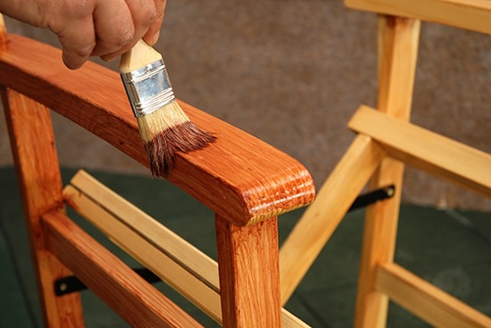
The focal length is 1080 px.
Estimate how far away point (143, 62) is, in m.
0.855
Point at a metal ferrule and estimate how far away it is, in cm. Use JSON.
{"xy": [148, 88], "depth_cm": 85.9}
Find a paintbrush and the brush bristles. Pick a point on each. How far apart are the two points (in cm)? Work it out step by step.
Paintbrush: at (157, 110), depth ≈ 85.9 cm
Brush bristles: at (170, 136), depth ≈ 85.0 cm
Gap in the image plane ≈ 2.4 cm
Depth gap = 85.9 - 85.0 = 0.9 cm
Total distance = √(gap in the image plane² + depth gap²) = √(2.4² + 0.9²) = 2.6 cm
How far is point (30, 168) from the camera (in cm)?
127.5
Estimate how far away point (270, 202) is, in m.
0.783
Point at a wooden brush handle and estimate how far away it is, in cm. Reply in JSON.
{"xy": [138, 57], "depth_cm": 85.3}
